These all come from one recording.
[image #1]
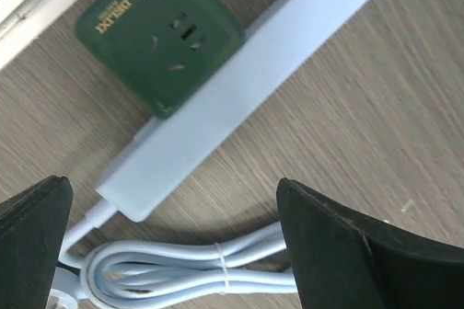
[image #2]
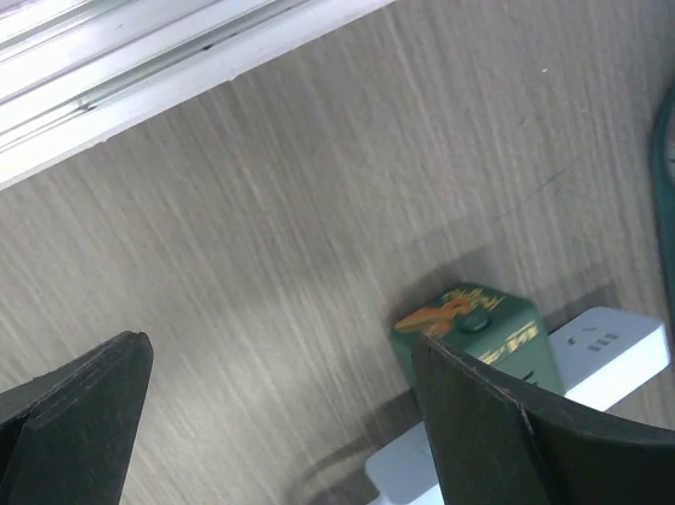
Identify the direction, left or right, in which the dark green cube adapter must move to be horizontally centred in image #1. right
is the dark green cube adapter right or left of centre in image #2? right
